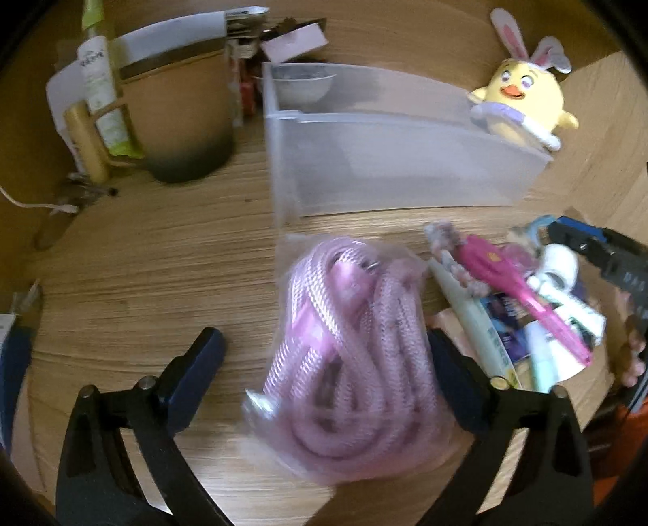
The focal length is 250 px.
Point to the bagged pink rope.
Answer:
[348, 364]

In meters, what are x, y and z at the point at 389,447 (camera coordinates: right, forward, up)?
(0.027, 0.077, -0.074)

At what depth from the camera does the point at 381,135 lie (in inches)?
4.66

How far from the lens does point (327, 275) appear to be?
10.9cm

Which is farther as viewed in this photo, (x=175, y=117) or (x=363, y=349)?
(x=175, y=117)

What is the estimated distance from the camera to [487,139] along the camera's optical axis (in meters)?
0.13

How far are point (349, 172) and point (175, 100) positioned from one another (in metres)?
0.13

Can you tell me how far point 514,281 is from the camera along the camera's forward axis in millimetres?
120

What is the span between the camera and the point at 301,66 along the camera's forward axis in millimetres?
190

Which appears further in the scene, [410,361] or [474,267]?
[474,267]

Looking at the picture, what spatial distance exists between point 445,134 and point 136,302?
0.700 feet

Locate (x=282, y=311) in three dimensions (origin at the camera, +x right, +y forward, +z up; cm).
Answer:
(-2.1, 12.7, -2.6)

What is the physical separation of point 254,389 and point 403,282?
8.7 cm

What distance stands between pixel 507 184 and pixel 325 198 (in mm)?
171

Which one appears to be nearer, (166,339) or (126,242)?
(166,339)

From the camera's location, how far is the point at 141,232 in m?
0.15

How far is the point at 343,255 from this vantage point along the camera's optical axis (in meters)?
0.12

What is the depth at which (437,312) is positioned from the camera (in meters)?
0.13
